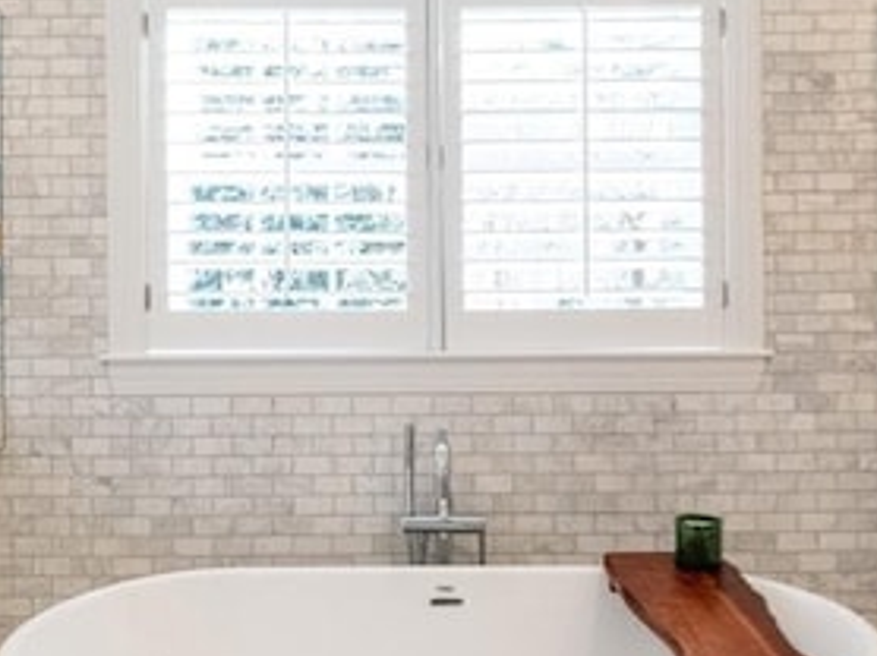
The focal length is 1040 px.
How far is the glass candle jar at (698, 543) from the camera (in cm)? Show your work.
Opposite edges: (698, 512), (698, 573)
Physical span ≈ 14.8 cm
Span in pixels = 573 - 512 = 61 px
Depth = focal length × physical span / span in pixels = 1040 × 14.8 / 61 = 252.3 cm
